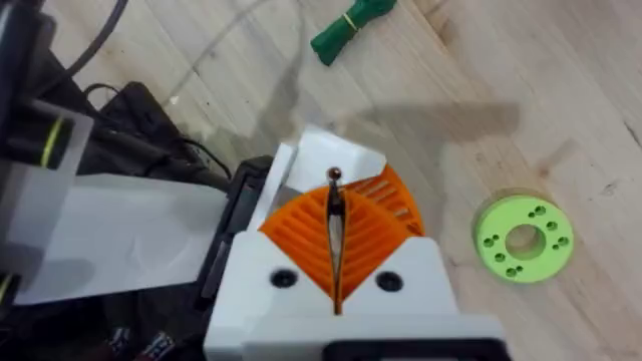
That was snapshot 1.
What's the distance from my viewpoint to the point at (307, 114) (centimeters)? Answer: 40.2
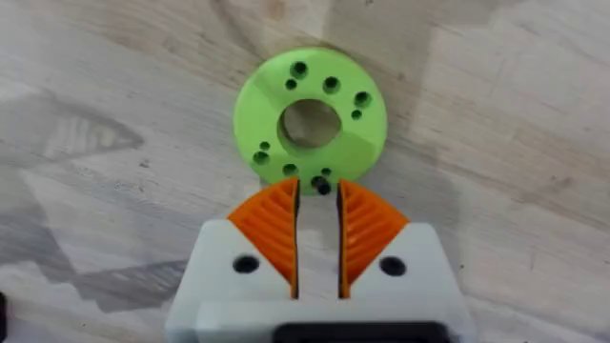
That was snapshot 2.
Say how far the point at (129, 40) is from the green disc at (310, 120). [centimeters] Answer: 11.6
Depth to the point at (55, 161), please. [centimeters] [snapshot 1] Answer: 12.9
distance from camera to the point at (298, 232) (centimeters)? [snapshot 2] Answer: 25.7
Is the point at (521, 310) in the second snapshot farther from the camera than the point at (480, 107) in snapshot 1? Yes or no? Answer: No.
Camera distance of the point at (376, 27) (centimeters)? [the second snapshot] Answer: 19.4
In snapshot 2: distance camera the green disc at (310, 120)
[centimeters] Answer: 21.6
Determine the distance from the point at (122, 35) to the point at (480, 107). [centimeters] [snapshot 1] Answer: 40.7
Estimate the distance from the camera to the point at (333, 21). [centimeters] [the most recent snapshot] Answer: 19.4
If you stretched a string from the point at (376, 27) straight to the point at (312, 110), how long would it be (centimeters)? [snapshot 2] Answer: 5.9
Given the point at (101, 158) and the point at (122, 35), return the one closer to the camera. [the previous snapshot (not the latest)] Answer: point at (101, 158)
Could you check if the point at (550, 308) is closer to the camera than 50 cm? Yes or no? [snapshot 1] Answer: Yes.
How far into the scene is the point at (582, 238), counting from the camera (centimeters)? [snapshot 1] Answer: 37.4
